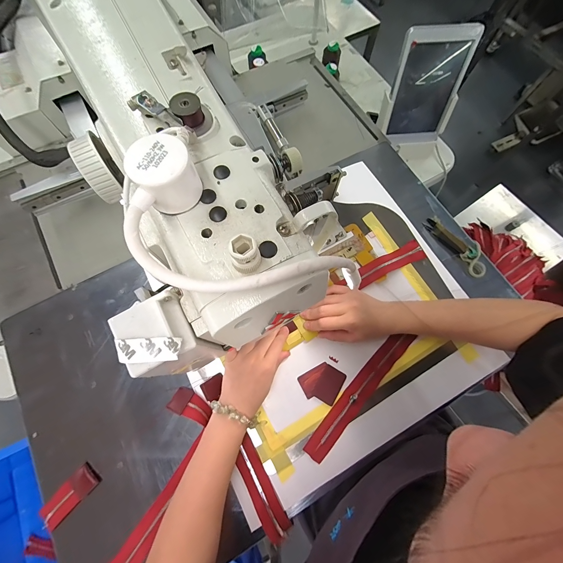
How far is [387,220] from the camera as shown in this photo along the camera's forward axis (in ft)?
1.573

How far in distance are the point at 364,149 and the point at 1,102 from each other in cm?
69.8

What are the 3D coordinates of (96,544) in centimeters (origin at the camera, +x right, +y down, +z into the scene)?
(-23.9, 34.2, 33.4)

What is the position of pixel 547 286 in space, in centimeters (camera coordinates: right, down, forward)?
(71.5, 1.3, 69.3)

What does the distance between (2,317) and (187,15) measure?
0.651m

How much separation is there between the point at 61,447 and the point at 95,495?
0.271 feet

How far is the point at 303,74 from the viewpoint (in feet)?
2.017

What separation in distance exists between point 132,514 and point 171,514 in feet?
0.376

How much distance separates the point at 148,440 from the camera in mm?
368

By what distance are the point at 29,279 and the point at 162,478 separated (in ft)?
1.314

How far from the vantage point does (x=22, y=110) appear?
481mm

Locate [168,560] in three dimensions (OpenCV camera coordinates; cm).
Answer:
(-11.5, 28.5, 26.3)

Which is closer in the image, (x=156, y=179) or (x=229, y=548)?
(x=156, y=179)

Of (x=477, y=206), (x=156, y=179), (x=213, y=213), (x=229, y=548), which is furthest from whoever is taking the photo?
(x=477, y=206)

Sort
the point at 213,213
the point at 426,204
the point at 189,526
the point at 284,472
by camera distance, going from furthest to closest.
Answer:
the point at 426,204 → the point at 284,472 → the point at 189,526 → the point at 213,213

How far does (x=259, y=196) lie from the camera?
0.621 ft

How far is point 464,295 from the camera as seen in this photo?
0.436m

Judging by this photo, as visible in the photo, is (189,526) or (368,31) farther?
(368,31)

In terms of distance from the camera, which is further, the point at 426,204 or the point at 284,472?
the point at 426,204

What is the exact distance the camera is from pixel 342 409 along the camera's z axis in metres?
0.380

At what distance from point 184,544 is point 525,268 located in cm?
85.0

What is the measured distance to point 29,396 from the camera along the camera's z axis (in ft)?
1.248

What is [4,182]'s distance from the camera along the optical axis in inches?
20.24
